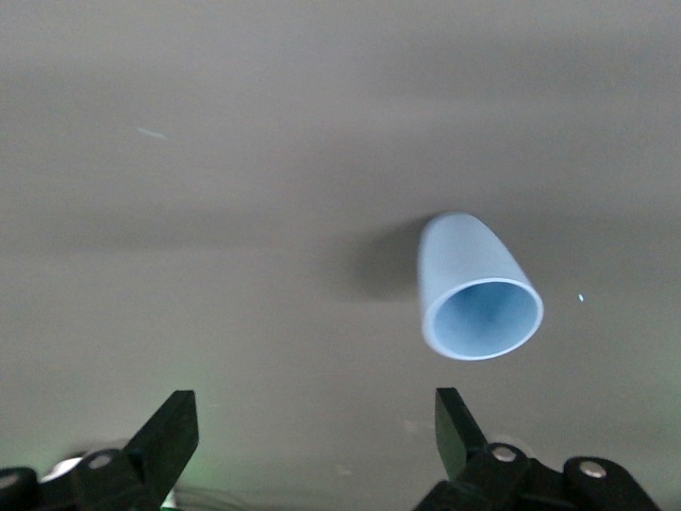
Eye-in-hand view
fingertip-to-cup lateral offset	8.4 centimeters right.
wrist image vertical delta from the gripper axis to the cup	4.1 centimeters up.
the cup forward offset from the fingertips along the gripper's axis	10.1 centimeters.
